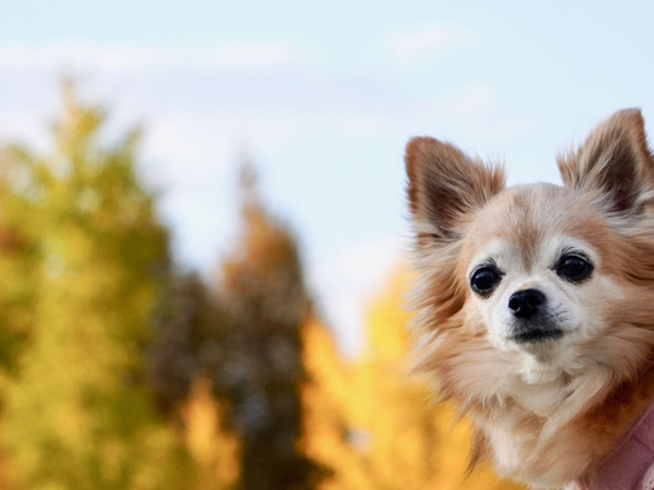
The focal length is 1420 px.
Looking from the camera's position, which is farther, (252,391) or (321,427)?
(252,391)

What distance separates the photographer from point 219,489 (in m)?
21.0

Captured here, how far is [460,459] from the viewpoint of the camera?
19.2 metres

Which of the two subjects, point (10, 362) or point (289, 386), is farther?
point (289, 386)

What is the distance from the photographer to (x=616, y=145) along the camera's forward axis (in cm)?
419

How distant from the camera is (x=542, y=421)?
4.02 metres

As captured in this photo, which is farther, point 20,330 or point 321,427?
point 20,330

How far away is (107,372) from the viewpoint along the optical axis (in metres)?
19.7

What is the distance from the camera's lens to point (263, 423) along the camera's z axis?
31497 millimetres

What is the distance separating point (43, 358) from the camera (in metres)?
20.1

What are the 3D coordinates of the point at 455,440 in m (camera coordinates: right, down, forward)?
(1.68, 2.55, 18.50)

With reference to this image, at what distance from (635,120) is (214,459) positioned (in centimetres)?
1832

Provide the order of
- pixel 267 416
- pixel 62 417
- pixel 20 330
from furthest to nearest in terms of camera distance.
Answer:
pixel 267 416, pixel 20 330, pixel 62 417

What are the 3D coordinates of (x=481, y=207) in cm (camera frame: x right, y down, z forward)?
(47, -11, 429)

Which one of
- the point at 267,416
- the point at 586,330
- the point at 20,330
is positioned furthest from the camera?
the point at 267,416

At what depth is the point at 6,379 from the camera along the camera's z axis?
72.5 feet

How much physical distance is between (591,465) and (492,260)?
2.10 feet

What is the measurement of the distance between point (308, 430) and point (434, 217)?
24033mm

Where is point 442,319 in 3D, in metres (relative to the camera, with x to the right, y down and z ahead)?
(0.35, 0.22, 4.25)

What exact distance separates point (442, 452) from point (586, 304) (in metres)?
15.3

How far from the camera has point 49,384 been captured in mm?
19863

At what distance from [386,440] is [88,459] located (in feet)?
13.1

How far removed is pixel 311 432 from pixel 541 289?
839 inches
